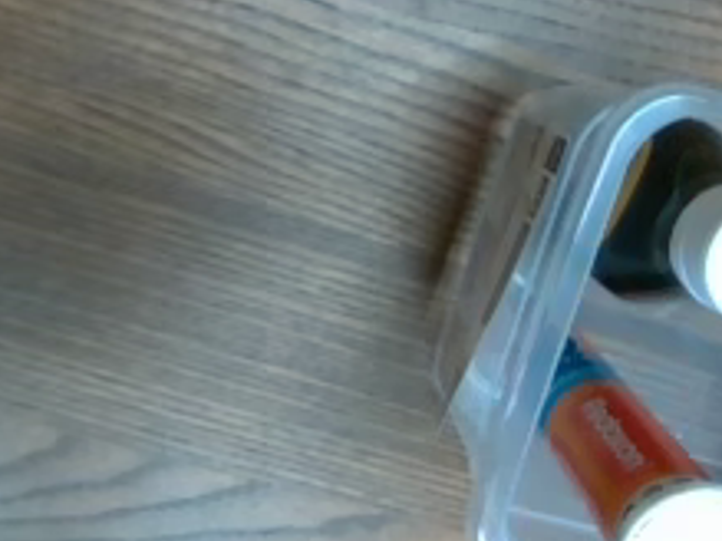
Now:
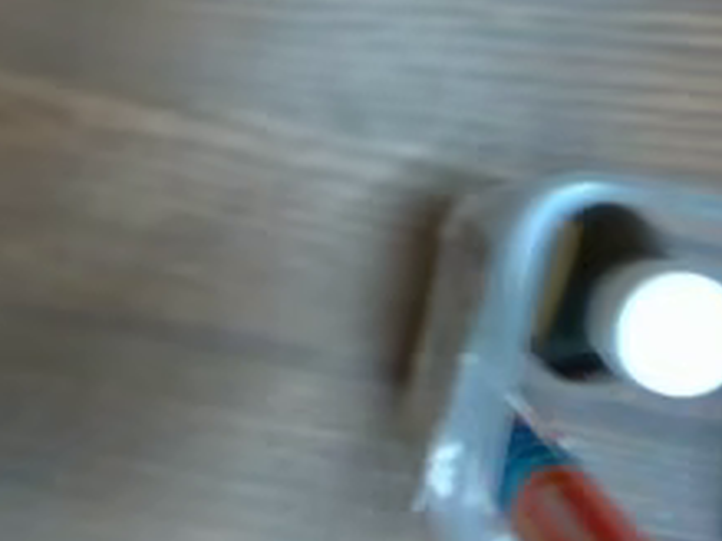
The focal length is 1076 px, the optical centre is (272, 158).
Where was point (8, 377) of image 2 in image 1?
[35, 232]
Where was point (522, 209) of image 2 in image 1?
[603, 117]
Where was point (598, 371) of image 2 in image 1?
[655, 291]
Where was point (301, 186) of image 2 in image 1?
[361, 65]
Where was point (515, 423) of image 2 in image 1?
[566, 339]
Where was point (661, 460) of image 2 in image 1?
[682, 381]
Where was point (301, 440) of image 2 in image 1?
[329, 325]
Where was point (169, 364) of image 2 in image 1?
[204, 236]
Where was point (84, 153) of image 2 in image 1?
[136, 6]
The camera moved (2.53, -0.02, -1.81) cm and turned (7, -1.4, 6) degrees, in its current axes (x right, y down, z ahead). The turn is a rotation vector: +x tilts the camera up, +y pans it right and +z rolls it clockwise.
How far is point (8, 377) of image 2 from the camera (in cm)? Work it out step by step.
Match in image 1: (35, 232)
Lens distortion: small
Corrected for the turn = (35, 232) rotated by (-7, 1.4, -6) degrees = (75, 388)
Shift in x = 75 - 8 = 67 px
Pixels from centre = 75 - 272 = -197 px
Depth = (focal length * move right - pixels from centre * move ahead) / shift = (1076 * 2.53 - (-197) * (-1.81)) / 67 = (2722.28 - 356.57) / 67 = 2365.71 / 67 = 35.3 cm
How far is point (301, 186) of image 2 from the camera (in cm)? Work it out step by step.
Match in image 1: (361, 65)
Lens distortion: small
Corrected for the turn = (361, 65) rotated by (-7, 1.4, -6) degrees = (384, 186)
Shift in x = 384 - 301 = 83 px
Pixels from centre = 384 - 272 = 112 px
Depth = (focal length * move right - pixels from centre * move ahead) / shift = (1076 * 2.53 - 112 * (-1.81)) / 83 = (2722.28 - (-202.72)) / 83 = 2925 / 83 = 35.2 cm
